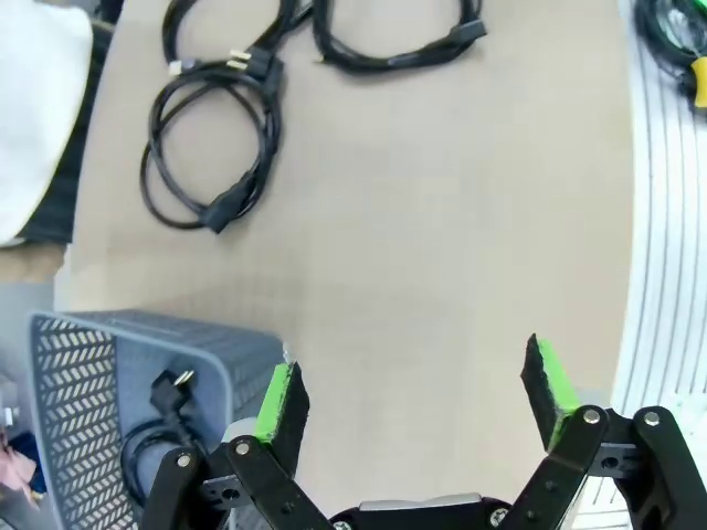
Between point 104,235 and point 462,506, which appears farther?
point 104,235

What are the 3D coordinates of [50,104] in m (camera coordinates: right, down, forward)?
(-0.349, -0.191, 0.335)

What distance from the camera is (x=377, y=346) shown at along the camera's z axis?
34.0cm

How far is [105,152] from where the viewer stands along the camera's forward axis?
15.39 inches

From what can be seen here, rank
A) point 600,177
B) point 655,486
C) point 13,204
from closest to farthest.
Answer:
point 655,486, point 600,177, point 13,204

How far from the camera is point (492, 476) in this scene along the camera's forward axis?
323 mm

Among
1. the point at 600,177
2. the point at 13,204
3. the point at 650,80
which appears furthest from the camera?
the point at 650,80

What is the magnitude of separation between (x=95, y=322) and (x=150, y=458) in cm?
22.2

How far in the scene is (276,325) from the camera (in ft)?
1.166

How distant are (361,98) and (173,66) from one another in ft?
0.647

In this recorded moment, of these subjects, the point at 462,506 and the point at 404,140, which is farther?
the point at 404,140

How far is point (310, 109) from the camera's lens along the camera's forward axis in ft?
1.138

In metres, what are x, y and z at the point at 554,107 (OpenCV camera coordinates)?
(0.179, -0.147, 0.310)

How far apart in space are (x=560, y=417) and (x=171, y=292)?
1.212ft

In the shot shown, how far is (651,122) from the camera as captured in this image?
0.407 m

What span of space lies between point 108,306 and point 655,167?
695 mm

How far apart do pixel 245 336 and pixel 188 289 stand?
9.1cm

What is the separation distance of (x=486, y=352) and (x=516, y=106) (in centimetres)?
21.8

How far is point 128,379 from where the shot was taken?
38.3 centimetres

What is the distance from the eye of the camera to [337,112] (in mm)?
343

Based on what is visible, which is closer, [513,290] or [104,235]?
[513,290]

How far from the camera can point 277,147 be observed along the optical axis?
1.127 ft

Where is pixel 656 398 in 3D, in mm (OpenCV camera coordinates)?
(410, 172, 415)
